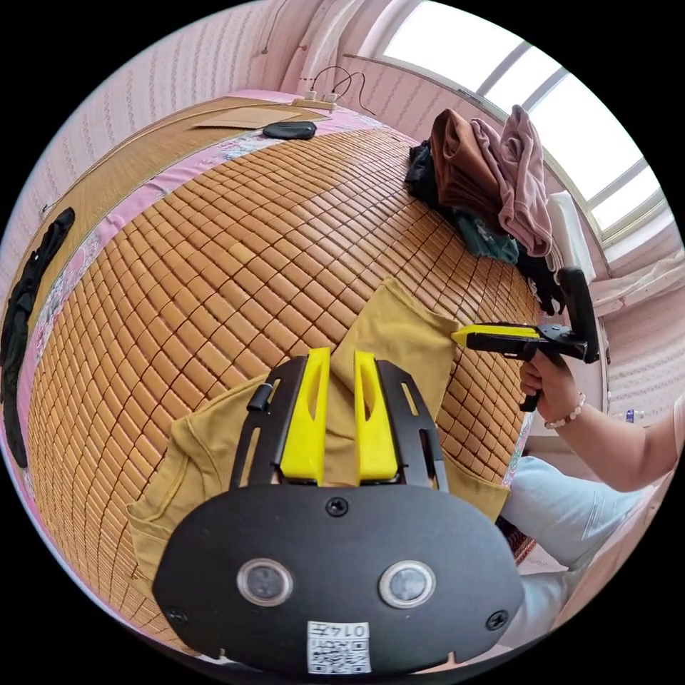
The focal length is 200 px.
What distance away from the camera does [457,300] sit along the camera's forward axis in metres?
0.329

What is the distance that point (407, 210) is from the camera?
36.0cm

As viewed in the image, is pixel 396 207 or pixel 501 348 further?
pixel 396 207

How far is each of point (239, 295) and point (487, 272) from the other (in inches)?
20.38

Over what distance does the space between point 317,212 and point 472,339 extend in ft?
1.029

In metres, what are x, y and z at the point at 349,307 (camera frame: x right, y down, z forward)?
(0.004, -0.054, 0.264)

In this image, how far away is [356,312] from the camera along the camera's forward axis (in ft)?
0.870

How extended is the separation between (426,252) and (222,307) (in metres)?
0.351

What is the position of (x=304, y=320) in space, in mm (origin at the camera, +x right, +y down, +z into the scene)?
(-52, -33, 242)

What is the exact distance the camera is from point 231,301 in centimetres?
22.1

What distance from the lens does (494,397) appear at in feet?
1.029

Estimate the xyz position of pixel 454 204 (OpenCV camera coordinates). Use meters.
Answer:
(0.227, -0.304, 0.324)

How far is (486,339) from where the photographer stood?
0.752ft

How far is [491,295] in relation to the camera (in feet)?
1.225

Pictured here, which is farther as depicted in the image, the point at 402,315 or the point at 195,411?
the point at 402,315

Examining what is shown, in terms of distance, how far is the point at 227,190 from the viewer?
0.838 ft

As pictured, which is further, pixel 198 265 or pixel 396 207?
pixel 396 207

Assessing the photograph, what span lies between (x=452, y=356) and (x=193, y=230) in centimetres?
44.9

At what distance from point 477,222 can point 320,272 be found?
15.57 inches

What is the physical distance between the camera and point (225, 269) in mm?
226

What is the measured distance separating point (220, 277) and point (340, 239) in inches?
7.28
